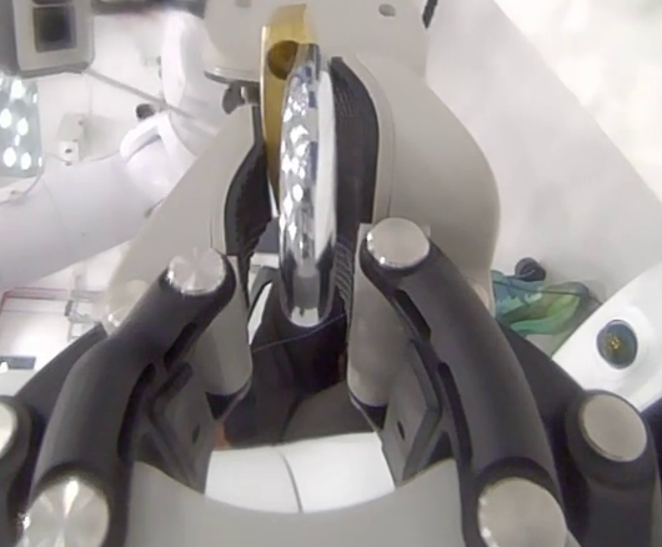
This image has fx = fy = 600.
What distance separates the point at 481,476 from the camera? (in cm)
Estimated at 6.8 cm.

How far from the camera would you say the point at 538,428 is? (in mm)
74 mm or so.

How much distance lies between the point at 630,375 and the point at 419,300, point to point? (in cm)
They're about 64.2 cm apart.

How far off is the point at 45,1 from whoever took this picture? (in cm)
Estimated at 20.1 cm.

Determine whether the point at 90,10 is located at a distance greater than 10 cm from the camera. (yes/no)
yes

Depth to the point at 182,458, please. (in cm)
Looks like 8.8 cm.

